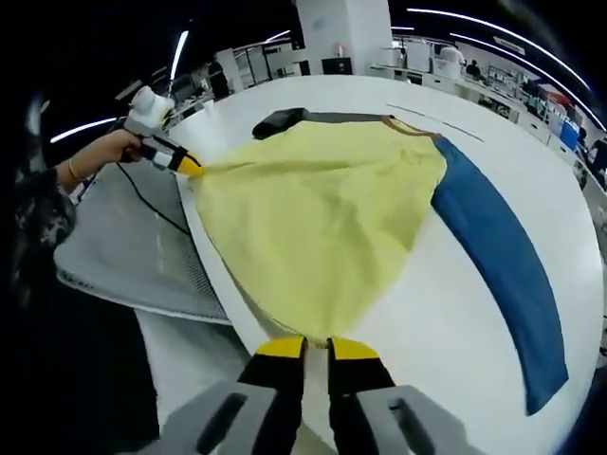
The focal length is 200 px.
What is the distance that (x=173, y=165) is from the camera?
25.8 cm

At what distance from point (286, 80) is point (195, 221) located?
161.9 centimetres

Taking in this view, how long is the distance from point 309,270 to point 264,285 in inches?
1.69

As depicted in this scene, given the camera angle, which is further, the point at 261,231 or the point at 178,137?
the point at 178,137

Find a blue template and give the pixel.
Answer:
[503,256]

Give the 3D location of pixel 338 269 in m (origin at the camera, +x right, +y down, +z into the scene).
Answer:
(0.022, 0.023, 0.170)

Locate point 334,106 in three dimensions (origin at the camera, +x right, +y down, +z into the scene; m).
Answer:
(0.060, -0.387, 0.469)

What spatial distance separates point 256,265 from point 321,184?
128mm

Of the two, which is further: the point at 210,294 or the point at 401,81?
the point at 401,81

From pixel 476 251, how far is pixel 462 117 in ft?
1.820

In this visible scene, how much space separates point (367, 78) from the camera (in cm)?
85.6

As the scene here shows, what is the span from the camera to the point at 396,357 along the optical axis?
12.0 centimetres

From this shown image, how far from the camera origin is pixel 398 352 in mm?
122

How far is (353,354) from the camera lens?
3.42 inches

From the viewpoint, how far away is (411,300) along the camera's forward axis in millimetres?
144

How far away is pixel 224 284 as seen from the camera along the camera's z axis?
0.181 m

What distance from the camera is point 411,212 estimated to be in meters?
0.181

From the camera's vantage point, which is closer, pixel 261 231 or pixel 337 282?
pixel 337 282
